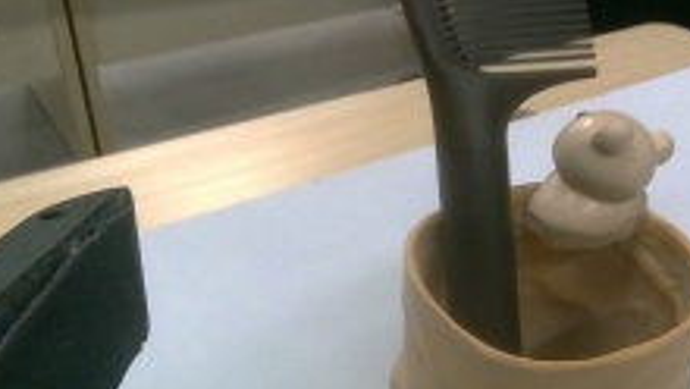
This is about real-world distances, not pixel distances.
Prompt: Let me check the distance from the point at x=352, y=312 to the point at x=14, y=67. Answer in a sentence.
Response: The segment joining the point at x=352, y=312 and the point at x=14, y=67 has a length of 119.9 centimetres.

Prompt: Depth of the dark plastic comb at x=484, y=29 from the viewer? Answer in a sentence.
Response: The camera sees the dark plastic comb at x=484, y=29 at a depth of 16.6 centimetres.

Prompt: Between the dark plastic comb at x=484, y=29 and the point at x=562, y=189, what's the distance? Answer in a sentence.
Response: The 3D distance between the dark plastic comb at x=484, y=29 and the point at x=562, y=189 comes to 4.8 centimetres.

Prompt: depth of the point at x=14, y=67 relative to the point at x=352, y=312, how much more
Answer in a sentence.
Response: Measured from the camera, the point at x=14, y=67 sits behind the point at x=352, y=312 by 100.3 centimetres.

